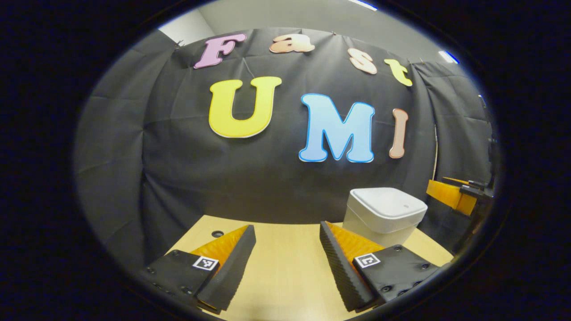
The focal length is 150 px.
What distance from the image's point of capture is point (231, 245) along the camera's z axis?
0.313 feet

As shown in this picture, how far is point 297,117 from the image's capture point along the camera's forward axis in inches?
22.16

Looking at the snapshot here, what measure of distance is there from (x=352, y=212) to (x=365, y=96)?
608 millimetres

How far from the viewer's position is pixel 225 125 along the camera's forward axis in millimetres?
554

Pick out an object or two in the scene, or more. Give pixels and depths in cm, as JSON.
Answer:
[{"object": "desktop", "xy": [285, 272], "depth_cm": 34.7}]

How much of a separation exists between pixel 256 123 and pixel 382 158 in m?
0.63

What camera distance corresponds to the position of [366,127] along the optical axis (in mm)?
572

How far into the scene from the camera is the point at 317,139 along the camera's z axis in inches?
22.61

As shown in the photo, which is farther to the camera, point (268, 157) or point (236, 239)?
point (268, 157)

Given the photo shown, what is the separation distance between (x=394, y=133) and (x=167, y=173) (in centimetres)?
124.6

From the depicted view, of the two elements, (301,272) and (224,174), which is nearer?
(301,272)

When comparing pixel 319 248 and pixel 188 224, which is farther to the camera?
pixel 188 224

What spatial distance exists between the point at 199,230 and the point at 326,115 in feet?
2.69

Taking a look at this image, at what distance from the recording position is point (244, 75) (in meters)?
0.53

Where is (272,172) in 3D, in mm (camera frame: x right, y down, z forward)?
(-55, 40, 595)

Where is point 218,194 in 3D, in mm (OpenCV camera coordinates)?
(-312, 161, 605)

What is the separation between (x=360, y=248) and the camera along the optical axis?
81mm

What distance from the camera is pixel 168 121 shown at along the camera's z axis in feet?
1.74
